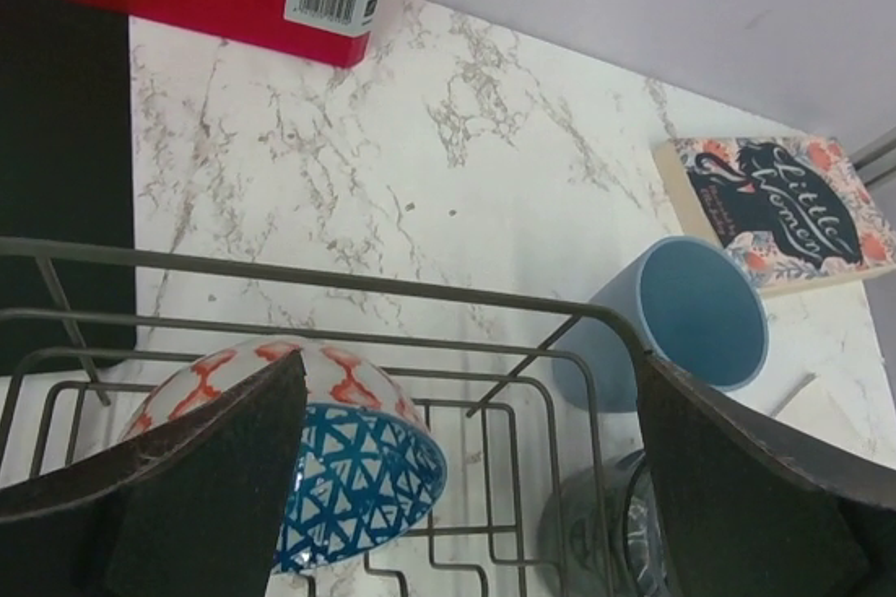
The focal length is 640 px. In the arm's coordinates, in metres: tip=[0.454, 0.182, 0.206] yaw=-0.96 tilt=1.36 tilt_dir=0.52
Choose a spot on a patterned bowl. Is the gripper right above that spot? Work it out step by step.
Patterned bowl: at (371, 462)
Where the gripper would land: (344, 480)
Offset right in the image: about 0.009 m
Offset up in the image: about 0.006 m
Image right, in the arm's axes = (cos(yaw), sin(yaw)) = (cos(-0.96), sin(-0.96)) = (0.574, -0.819)
Image up, in the arm's axes = (-sin(yaw), cos(yaw)) = (0.819, 0.574)
Move = offset right * image right + offset up * image up = 0.009 * (0.574, -0.819) + 0.006 * (0.819, 0.574) = (0.010, -0.004) m
New position = tip + move = (0.454, 0.182) + (0.010, -0.004) = (0.464, 0.178) m
Distance to move = sqrt(0.010^2 + (-0.004)^2) = 0.011 m
Lined up (within 0.02 m)? 0.011 < 0.02, so yes
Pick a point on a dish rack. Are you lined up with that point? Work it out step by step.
Dish rack: at (46, 254)
Where the gripper would land: (344, 480)
Offset right in the image: about -0.111 m
Offset up in the image: about 0.049 m
Image right, in the arm's axes = (cos(yaw), sin(yaw)) = (cos(-0.96), sin(-0.96)) = (0.574, -0.819)
Image up, in the arm's axes = (-sin(yaw), cos(yaw)) = (0.819, 0.574)
Move = offset right * image right + offset up * image up = -0.111 * (0.574, -0.819) + 0.049 * (0.819, 0.574) = (-0.024, 0.119) m
New position = tip + move = (0.454, 0.182) + (-0.024, 0.119) = (0.430, 0.301) m
Distance to move = sqrt((-0.024)^2 + 0.119^2) = 0.121 m
Lined up (within 0.02 m)? 0.121 >= 0.02, so no
